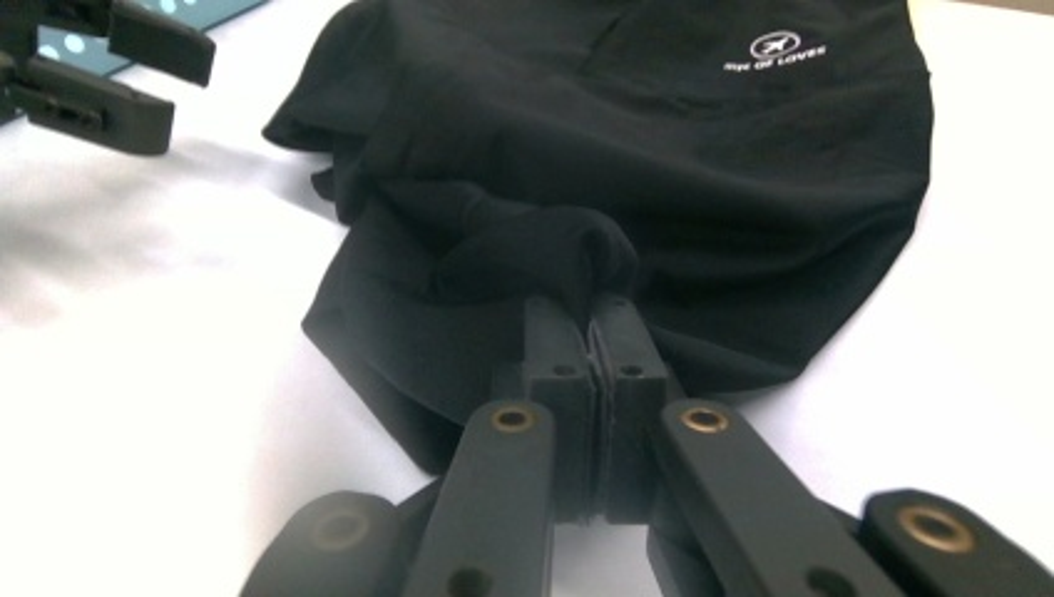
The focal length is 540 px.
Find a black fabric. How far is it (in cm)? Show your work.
Location: (580, 152)
Edges: (349, 235), (908, 235)
Size in the image = 908 − 349 = 559 px
Physical size ≈ 19.8 cm
Depth = focal length × physical size / size in the image = 540 × 19.8 / 559 = 19.1 cm
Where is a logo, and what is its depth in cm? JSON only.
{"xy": [776, 43], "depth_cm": 26.7}
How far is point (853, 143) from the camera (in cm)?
21.2
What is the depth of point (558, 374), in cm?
8.0
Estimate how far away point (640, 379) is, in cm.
7.6
